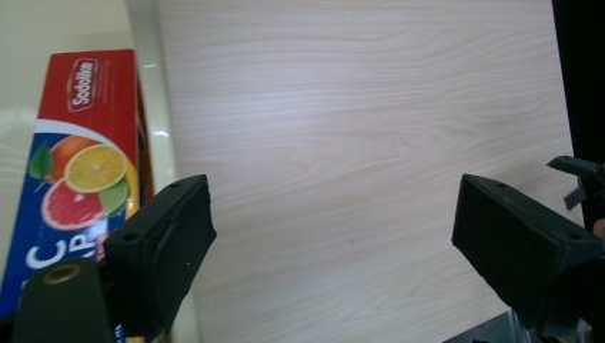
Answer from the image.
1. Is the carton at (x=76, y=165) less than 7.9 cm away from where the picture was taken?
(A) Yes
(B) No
B
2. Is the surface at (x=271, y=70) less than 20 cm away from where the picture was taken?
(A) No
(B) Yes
A
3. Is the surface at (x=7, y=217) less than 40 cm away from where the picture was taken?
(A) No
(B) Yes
B
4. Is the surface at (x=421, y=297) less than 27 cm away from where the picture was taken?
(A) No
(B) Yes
A
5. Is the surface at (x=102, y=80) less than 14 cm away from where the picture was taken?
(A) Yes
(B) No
B
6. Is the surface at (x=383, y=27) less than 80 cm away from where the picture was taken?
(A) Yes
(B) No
A
